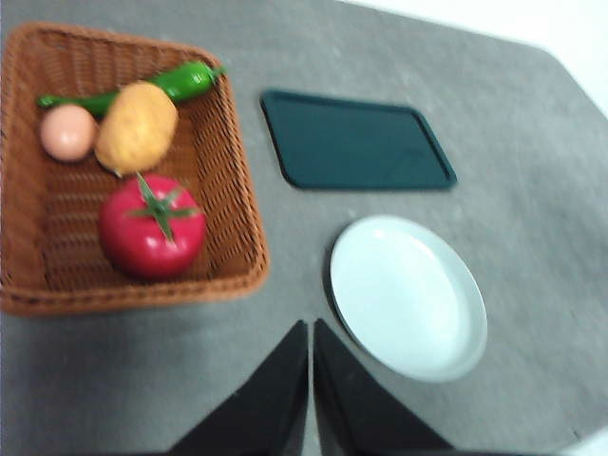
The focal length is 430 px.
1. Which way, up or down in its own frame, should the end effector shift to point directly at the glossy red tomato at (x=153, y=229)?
down
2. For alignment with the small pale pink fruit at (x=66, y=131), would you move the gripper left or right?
left
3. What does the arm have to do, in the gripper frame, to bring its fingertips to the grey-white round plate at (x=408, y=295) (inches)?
right: 4.2; down: 6.4; forward: 12.2
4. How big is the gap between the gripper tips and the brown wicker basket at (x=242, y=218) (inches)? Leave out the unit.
10.5
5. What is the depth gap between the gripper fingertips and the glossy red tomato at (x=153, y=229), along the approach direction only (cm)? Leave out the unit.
19.0
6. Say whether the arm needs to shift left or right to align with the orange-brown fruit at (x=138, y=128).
left
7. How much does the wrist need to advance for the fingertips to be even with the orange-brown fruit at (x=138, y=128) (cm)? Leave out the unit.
26.8
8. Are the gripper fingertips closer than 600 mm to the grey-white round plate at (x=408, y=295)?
Yes
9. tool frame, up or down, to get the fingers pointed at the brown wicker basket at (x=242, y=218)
down
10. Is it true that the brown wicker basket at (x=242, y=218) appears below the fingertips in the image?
No
